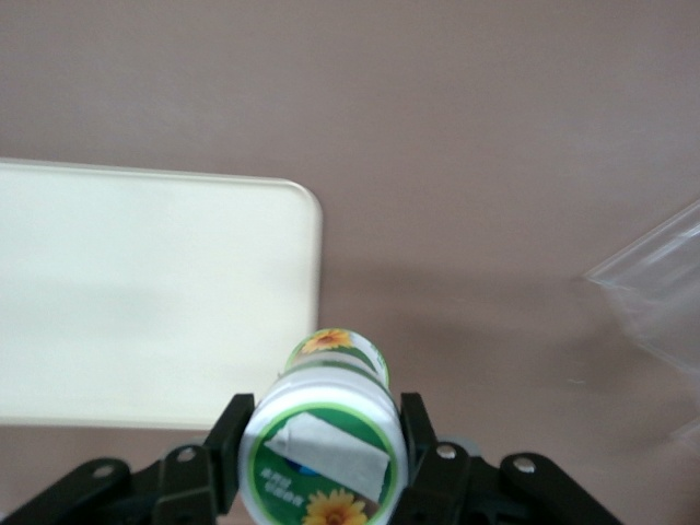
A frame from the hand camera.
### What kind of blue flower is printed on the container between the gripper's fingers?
The flower printed on the container is yellow-orange, not blue, and looks like a daisy or sunflower.

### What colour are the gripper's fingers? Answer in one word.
Black

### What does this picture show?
A black gripper is around a small container with a flower label, above a plain surface with a flat rounded-corner tray on the left and a clear plastic item on the right.

### distance from camera to point x=623, y=65?
41.9 cm

